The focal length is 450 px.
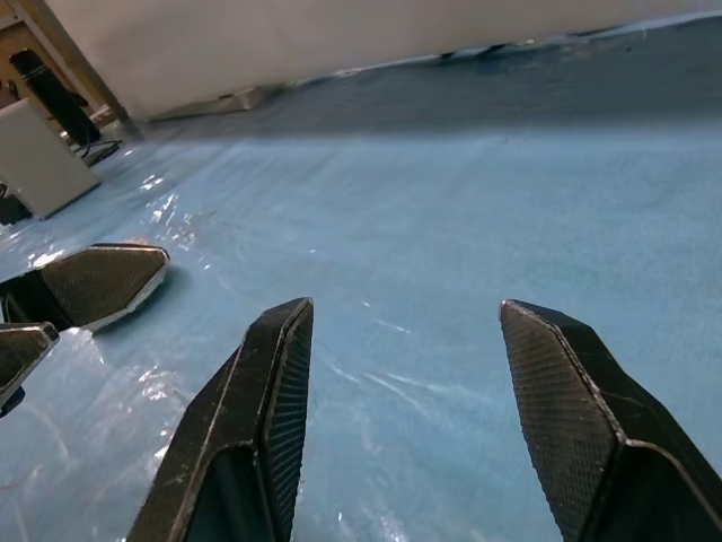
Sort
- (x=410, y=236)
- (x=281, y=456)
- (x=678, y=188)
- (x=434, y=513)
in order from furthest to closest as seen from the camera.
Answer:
1. (x=410, y=236)
2. (x=678, y=188)
3. (x=434, y=513)
4. (x=281, y=456)

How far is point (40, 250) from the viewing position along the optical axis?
65.7cm

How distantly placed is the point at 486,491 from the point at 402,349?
0.09 m

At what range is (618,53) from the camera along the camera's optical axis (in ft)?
1.42

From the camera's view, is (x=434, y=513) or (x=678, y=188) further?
(x=678, y=188)

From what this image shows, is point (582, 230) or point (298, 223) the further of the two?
point (298, 223)

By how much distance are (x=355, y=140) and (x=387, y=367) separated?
0.35m

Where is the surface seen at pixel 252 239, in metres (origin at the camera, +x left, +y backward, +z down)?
(0.095, -0.413, -0.031)

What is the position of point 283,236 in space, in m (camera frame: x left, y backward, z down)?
(0.063, -0.393, -0.033)

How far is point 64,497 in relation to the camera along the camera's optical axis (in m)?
0.25

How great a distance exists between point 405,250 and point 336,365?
102mm

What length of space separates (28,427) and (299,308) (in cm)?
32.7

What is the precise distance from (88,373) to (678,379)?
369 mm

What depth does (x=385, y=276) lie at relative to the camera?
0.969 feet

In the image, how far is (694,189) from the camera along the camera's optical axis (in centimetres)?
25.0

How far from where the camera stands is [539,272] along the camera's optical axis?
0.801 ft

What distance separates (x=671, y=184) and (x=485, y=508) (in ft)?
0.72

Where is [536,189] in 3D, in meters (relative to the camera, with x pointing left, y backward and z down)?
(-0.125, -0.308, -0.059)

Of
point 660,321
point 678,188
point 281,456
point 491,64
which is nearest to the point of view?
point 281,456

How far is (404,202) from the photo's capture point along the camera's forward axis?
363 mm

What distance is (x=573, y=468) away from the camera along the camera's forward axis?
2.75 inches

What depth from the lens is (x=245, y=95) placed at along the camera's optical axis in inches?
34.91
